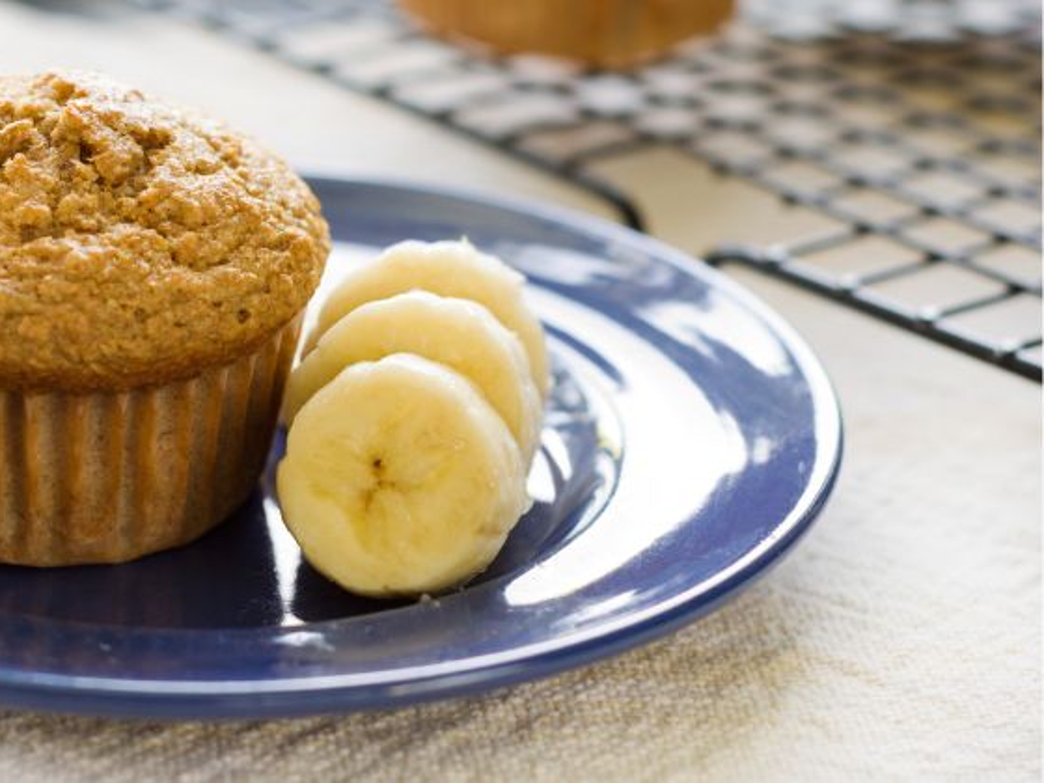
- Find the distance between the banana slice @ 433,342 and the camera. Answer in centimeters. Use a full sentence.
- From the viewpoint of this photo, the banana slice @ 433,342 is 31.7 cm away.
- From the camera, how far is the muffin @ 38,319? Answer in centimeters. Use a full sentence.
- The estimated depth of the muffin @ 38,319 from the camera is 30.0 cm.
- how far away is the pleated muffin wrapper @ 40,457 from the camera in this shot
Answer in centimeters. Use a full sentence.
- The camera is separated from the pleated muffin wrapper @ 40,457 by 31.6 cm.
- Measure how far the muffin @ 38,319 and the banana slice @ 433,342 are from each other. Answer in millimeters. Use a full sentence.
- The distance separating the muffin @ 38,319 and the banana slice @ 433,342 is roughly 52 mm.
